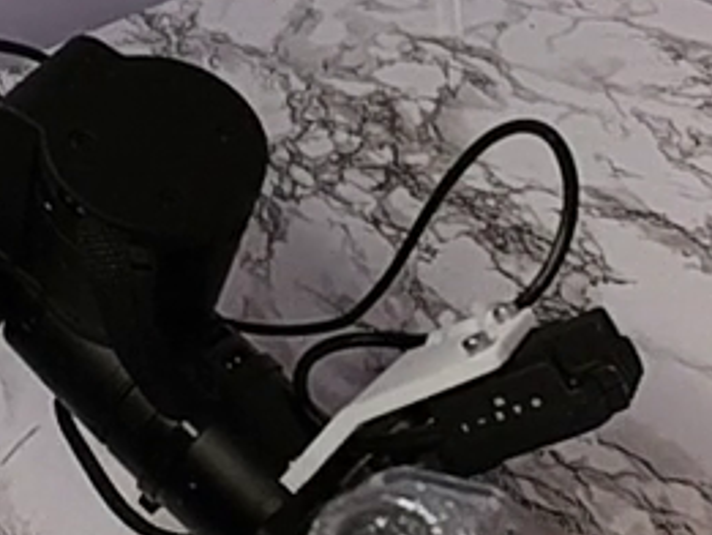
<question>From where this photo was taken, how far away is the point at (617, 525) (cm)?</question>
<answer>37.4 centimetres</answer>
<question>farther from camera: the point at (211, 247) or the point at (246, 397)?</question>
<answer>The point at (246, 397)</answer>
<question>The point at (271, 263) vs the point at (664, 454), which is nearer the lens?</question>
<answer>The point at (664, 454)</answer>
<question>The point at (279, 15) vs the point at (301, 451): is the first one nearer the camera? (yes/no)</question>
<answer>No</answer>
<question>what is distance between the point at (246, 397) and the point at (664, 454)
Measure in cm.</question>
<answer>21.1 centimetres</answer>
